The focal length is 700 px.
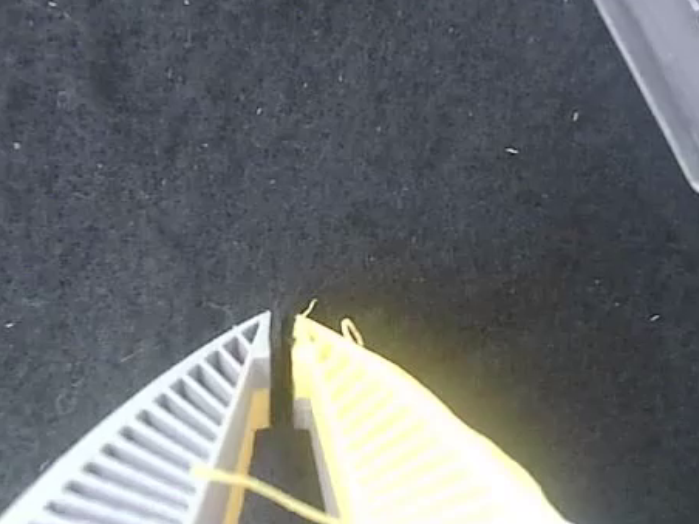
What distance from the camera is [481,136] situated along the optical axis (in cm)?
13.5

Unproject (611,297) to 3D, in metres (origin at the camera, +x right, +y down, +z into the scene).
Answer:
(0.050, 0.007, 0.134)

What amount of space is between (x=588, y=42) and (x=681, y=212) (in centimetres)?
3.7

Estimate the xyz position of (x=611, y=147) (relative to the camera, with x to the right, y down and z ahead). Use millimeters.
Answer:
(50, -22, 134)

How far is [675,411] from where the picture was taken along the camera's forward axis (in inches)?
5.22

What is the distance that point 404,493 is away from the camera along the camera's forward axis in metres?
0.089

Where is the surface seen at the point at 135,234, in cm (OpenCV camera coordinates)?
(-4.2, -0.6, 13.9)

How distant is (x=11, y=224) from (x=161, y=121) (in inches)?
1.43

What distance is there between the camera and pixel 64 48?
5.55 inches

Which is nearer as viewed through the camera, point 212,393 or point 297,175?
point 212,393

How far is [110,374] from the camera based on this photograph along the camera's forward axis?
13.8cm

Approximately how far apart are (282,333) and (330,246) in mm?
19

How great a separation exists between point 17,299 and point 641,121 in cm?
12.6

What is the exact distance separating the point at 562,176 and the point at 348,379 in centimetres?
5.8

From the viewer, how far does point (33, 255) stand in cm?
14.0

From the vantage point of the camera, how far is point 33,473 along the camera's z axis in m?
0.139

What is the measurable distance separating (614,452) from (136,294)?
0.314 ft

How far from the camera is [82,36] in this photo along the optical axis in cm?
14.1

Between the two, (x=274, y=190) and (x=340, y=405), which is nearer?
(x=340, y=405)

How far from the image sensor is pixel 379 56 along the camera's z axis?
0.137 m
